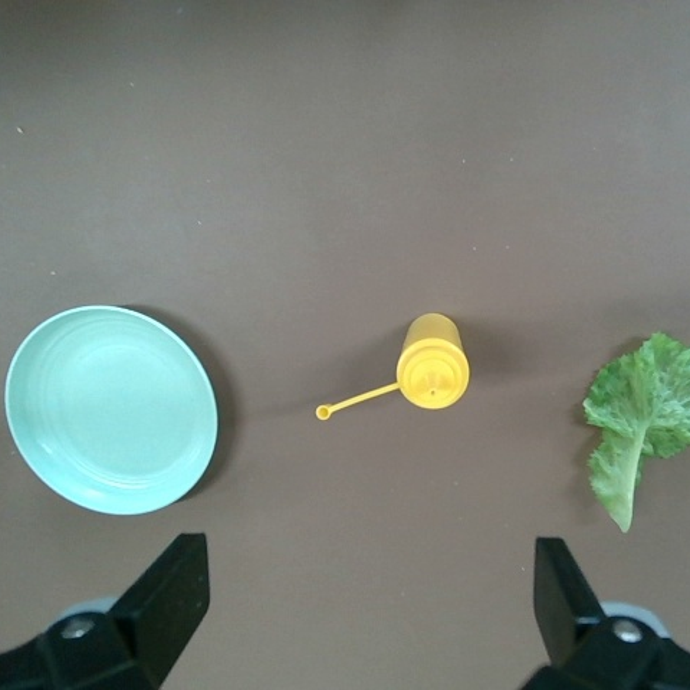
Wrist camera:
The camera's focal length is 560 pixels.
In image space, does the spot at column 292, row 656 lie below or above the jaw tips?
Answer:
In the shot, the spot at column 292, row 656 is below the jaw tips.
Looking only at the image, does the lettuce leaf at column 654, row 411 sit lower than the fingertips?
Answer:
No.
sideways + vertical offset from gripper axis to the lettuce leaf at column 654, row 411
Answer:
You'd move 0.224m right and 0.033m down.
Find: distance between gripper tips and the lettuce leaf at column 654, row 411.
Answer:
The lettuce leaf at column 654, row 411 is 0.388m away.
